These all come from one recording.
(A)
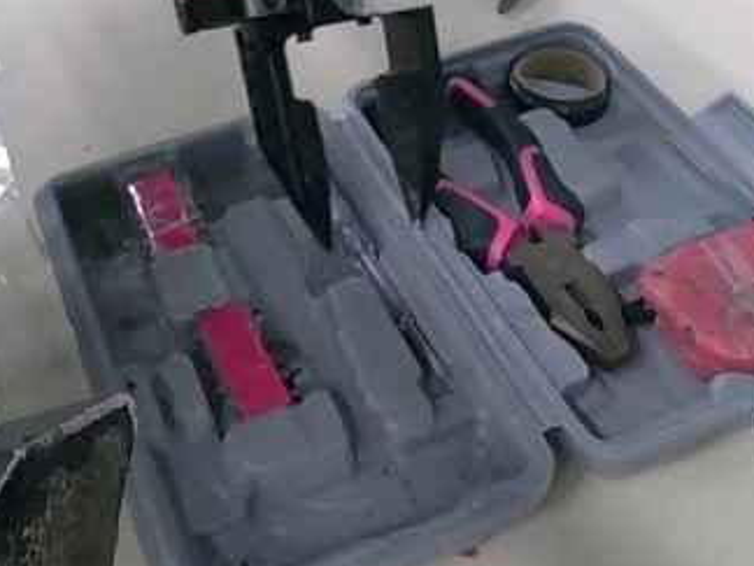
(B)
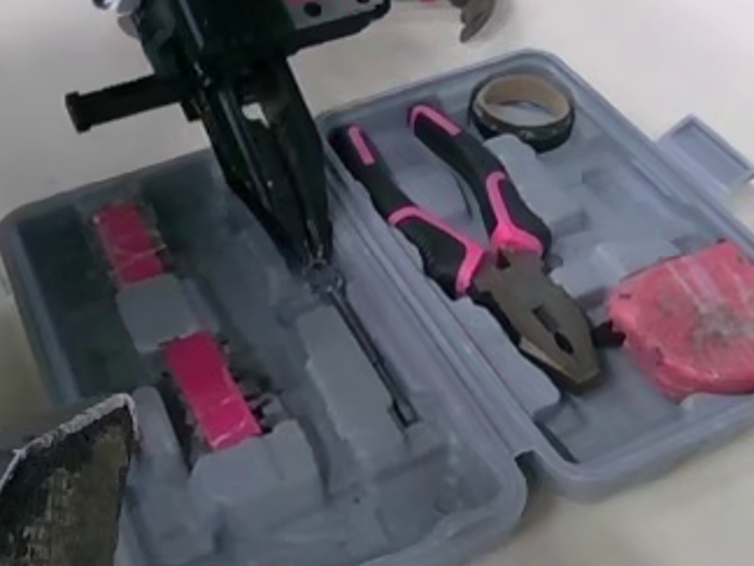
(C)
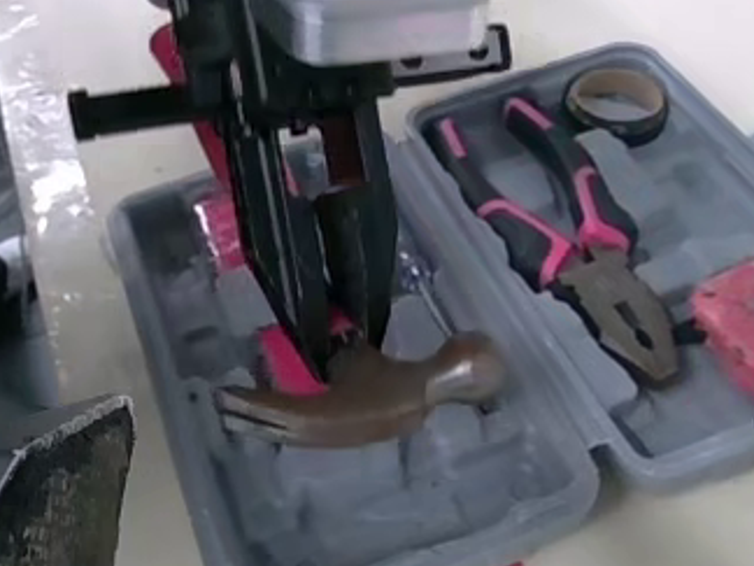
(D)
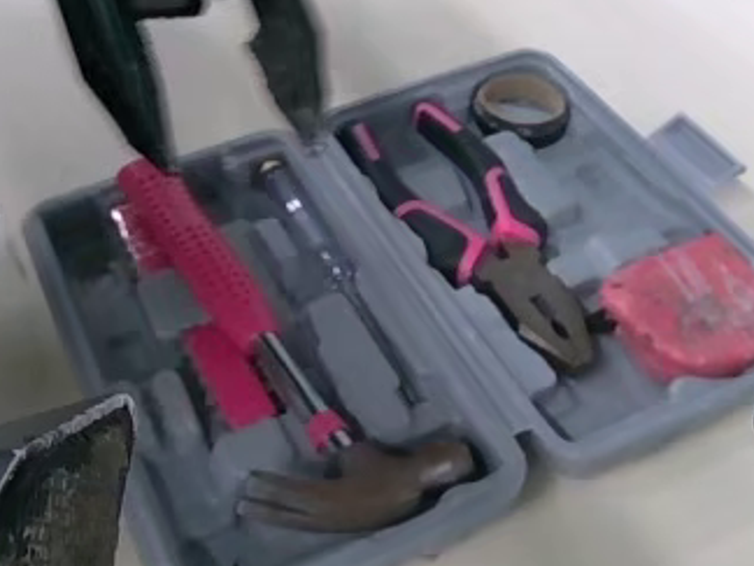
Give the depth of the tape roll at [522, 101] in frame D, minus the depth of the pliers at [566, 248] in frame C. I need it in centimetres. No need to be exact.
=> 7 cm.
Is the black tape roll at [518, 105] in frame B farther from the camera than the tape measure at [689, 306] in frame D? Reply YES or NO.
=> YES.
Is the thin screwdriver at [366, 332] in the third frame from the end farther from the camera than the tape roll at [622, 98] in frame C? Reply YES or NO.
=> NO.
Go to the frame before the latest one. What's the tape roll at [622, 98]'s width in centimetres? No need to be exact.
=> 4 cm.
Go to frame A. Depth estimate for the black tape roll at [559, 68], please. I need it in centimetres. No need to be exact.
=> 38 cm.
